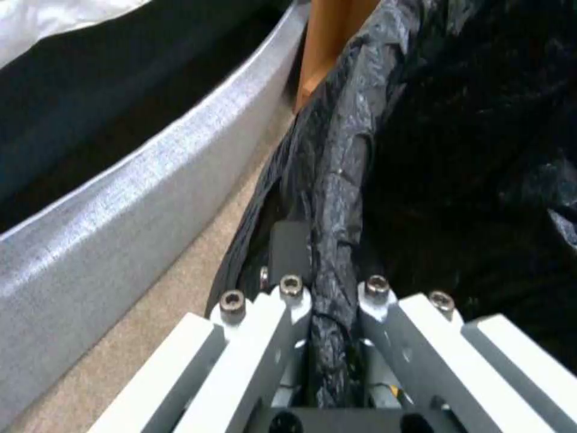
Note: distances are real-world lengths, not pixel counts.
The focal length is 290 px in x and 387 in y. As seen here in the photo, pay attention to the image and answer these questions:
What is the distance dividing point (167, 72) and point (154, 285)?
0.259 metres

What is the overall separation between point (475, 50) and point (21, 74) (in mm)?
326

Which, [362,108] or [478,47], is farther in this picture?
[478,47]

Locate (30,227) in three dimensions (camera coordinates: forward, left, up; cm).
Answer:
(28.4, 25.3, -0.9)

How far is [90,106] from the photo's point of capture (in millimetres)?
290

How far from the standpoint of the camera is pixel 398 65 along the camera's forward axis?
0.444ft

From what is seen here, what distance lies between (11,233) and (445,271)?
0.395m

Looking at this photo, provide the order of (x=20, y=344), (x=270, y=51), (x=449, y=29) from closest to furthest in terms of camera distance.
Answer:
(x=449, y=29) < (x=20, y=344) < (x=270, y=51)

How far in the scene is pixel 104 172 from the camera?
33.2cm

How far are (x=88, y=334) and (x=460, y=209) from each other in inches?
17.94

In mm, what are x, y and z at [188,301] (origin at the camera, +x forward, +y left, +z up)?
(476, 163, -105)

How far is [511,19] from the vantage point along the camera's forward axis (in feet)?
0.514

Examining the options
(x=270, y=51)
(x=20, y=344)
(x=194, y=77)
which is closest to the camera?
(x=20, y=344)

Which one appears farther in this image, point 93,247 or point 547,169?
point 93,247

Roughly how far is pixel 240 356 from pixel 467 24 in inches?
6.78

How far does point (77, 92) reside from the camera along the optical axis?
27.4cm

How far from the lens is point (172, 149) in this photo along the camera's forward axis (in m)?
0.389

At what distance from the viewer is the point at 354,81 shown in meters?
0.125

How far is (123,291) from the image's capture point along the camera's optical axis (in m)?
0.414

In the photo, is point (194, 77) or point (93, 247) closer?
point (93, 247)

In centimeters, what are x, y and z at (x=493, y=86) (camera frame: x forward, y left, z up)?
(18.4, -12.9, 6.1)

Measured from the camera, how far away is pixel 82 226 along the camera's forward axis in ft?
1.023

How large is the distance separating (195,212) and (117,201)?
15.2cm
